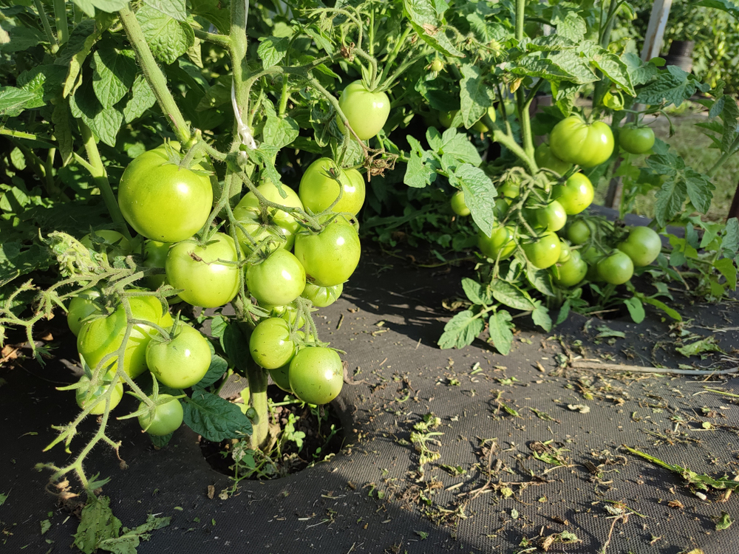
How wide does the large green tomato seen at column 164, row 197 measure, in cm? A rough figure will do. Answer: 8
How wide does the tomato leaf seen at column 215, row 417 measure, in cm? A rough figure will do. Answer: 5
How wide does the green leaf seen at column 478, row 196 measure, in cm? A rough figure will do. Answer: 4
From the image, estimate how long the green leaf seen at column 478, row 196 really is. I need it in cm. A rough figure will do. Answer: 9
